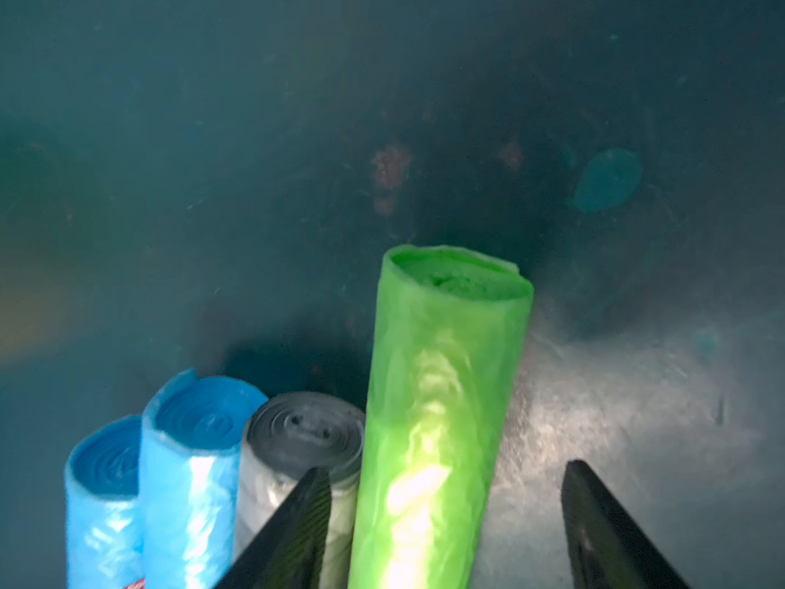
Question: If fog creeps into the image from the top edge, which of the green roll located at x=454, y=296 or the white roll located at x=303, y=433 is swallowed first?
A. the white roll B. the green roll
Answer: B

Question: In a mirror-image copy of the picture, is the white roll located at x=303, y=433 farther left than the green roll located at x=454, y=296?
A. yes B. no
Answer: B

Question: To drag a cursor across this photo from the white roll located at x=303, y=433 to the green roll located at x=454, y=296, which way would you move the mouse, left or right?
A. left B. right
Answer: B

